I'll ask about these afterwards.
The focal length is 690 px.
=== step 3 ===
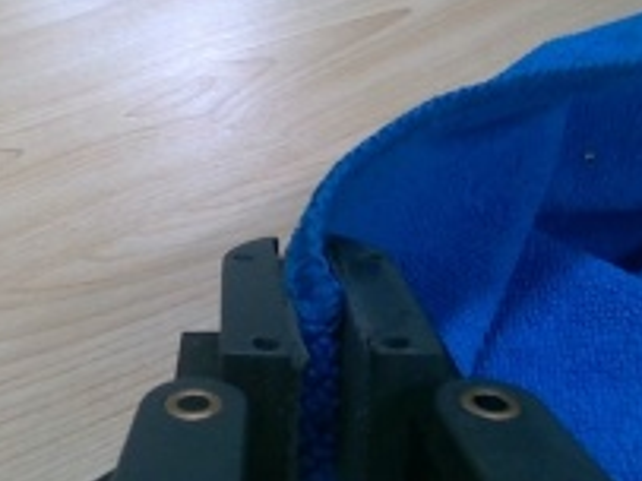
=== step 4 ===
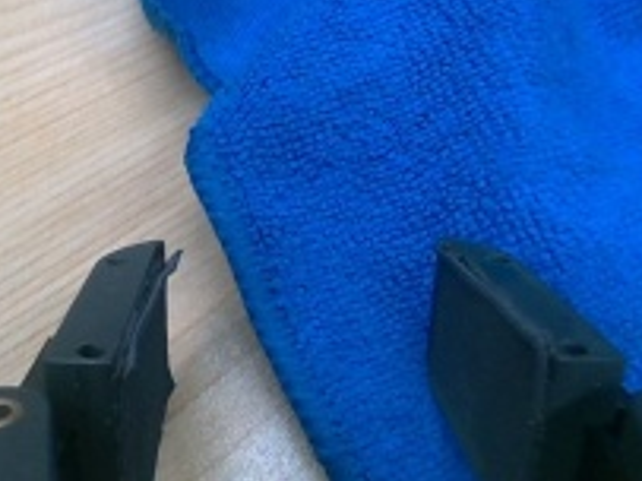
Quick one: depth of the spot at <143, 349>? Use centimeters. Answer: 7.8
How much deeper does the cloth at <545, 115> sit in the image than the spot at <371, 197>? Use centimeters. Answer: 2.2
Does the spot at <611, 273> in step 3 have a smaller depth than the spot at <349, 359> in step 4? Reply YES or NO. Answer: NO
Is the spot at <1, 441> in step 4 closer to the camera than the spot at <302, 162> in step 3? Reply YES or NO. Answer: YES
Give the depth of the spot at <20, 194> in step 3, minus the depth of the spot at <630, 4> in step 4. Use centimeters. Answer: 4.6
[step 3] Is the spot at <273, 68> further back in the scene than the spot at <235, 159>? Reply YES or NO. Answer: YES
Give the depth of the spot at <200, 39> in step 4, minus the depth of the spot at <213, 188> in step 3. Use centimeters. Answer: -6.1
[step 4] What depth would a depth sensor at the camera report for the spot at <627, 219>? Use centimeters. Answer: 12.2
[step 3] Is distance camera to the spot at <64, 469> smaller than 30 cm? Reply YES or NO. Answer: YES
